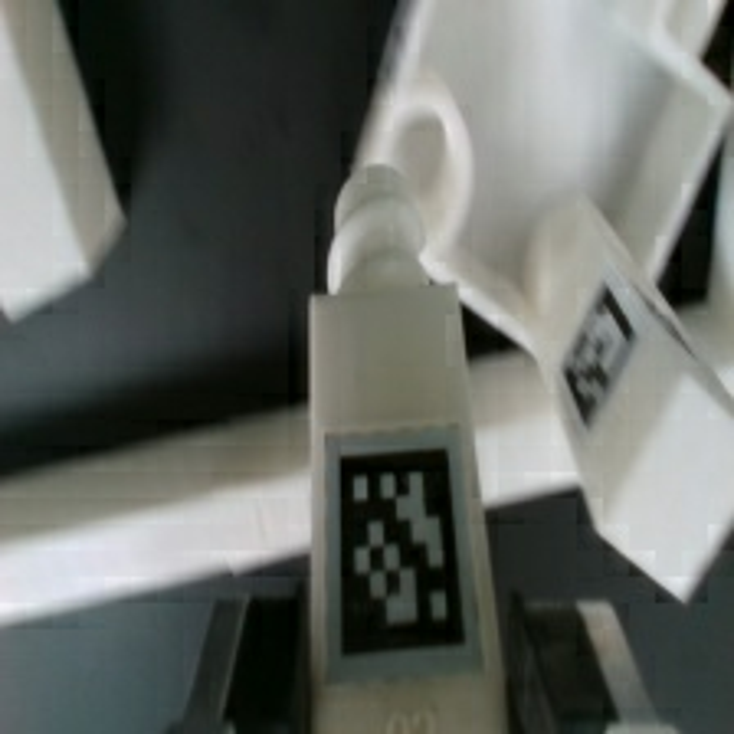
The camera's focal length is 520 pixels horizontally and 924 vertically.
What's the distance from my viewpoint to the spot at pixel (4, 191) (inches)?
6.4 in
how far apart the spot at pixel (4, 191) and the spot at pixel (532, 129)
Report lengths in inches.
7.1 in
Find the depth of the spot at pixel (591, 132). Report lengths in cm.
19.5 cm
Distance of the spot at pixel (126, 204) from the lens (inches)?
7.8 in
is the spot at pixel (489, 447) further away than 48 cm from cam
No
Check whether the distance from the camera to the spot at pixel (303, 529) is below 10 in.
Yes
